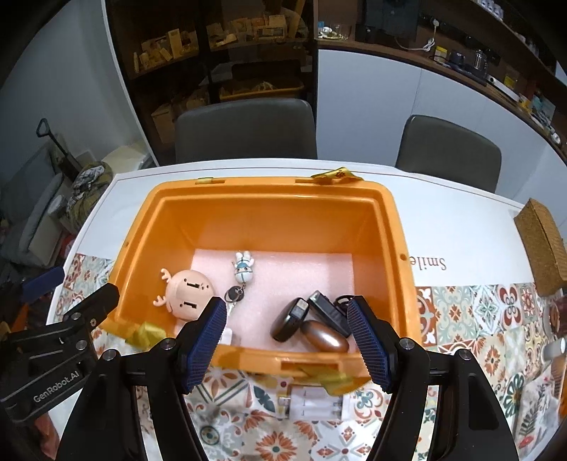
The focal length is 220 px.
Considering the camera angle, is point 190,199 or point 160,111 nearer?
point 190,199

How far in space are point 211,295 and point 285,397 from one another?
6.65 inches

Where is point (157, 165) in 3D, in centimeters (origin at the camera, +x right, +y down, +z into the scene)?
(-72.0, -44.3, 101.1)

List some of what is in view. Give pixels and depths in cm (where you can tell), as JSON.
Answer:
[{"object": "pink antlered toy", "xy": [188, 289], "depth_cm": 25.5}, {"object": "wicker box", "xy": [542, 248]}, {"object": "orange bin", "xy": [269, 209], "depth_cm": 25.5}, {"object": "white-blue figure keychain", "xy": [243, 271], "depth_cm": 29.1}]

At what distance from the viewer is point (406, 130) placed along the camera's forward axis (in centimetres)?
40.5

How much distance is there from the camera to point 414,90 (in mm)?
569

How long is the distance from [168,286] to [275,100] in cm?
47.2

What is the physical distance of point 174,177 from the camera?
481mm

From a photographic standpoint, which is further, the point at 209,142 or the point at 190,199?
the point at 209,142

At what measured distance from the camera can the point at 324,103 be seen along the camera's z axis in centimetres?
67.2

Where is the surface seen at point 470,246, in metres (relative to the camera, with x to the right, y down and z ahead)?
(0.386, 0.004, 0.339)

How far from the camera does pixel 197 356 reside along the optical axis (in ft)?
0.254

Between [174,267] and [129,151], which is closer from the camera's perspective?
[174,267]

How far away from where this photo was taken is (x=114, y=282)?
0.172 metres

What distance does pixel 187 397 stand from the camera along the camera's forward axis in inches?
8.99

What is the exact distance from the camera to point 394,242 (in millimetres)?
185

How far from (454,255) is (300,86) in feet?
2.892

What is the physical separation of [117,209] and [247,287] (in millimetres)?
431
